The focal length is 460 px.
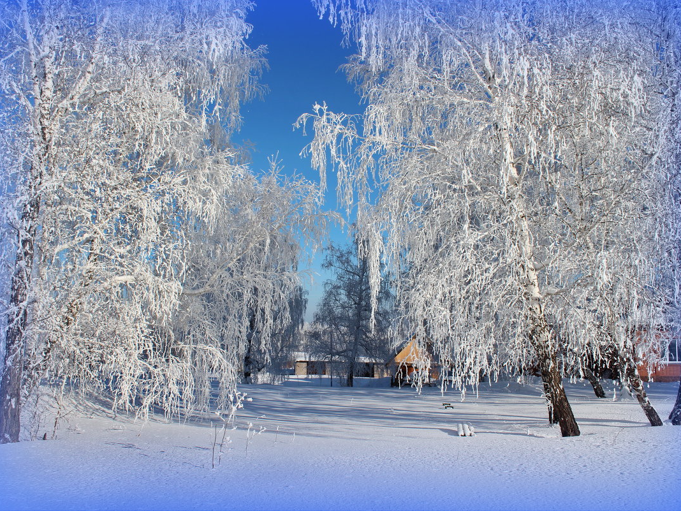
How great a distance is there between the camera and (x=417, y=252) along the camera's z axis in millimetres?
6671

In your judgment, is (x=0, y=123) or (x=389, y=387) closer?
(x=0, y=123)

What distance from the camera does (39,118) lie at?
6.08 meters

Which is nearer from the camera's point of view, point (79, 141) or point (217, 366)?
point (79, 141)

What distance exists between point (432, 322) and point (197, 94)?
22.2ft

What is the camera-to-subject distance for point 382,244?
666 centimetres

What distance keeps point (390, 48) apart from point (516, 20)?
1858 mm

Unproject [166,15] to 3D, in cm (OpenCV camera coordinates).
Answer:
(-280, -386, 746)

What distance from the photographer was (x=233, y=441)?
6.56 metres

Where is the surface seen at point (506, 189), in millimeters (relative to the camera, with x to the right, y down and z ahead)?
(2155, -852, 6002)

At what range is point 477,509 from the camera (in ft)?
11.4

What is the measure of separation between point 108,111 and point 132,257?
2.10m

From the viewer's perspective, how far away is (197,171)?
794 cm

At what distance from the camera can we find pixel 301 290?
21439 mm

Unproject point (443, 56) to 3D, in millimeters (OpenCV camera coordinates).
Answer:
(1441, -2783, 6476)

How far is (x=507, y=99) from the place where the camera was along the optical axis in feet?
19.0

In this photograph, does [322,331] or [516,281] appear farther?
[322,331]

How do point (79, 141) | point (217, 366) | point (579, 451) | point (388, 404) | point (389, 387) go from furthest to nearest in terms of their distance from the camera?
point (389, 387) > point (388, 404) > point (217, 366) > point (79, 141) > point (579, 451)

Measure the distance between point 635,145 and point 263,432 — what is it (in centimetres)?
702

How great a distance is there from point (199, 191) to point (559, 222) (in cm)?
569

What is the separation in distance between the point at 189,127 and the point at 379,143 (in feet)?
13.3

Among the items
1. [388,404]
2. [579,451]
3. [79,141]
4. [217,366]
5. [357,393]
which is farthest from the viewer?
[357,393]

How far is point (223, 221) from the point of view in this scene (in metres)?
8.63
